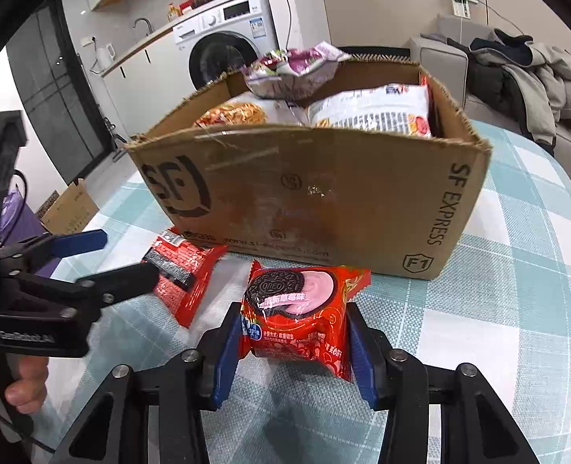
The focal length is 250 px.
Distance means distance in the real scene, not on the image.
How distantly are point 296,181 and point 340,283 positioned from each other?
0.175 feet

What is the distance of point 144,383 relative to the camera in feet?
0.20

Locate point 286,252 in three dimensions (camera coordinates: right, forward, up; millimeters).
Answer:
(1, 169, -14)

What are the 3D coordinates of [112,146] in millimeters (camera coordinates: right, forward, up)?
(-2048, 2245, 1040)

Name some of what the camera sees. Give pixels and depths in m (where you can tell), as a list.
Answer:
- checked tablecloth [522,291]
- red Oreo packet [294,311]: 0.103 m

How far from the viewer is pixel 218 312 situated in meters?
0.17

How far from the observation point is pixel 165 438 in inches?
1.50

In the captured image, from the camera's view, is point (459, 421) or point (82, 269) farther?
point (82, 269)

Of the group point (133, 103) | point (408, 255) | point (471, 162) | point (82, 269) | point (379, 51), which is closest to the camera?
point (471, 162)

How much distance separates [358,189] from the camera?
10.9 centimetres

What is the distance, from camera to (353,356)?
3.51 inches

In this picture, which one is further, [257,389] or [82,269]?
[82,269]

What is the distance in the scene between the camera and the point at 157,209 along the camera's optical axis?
28.6cm

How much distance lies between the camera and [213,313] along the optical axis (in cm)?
17.1

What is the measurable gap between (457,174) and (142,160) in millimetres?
176

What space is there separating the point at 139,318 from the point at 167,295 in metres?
0.06

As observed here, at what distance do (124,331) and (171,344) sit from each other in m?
0.06

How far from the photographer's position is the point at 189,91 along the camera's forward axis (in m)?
1.68
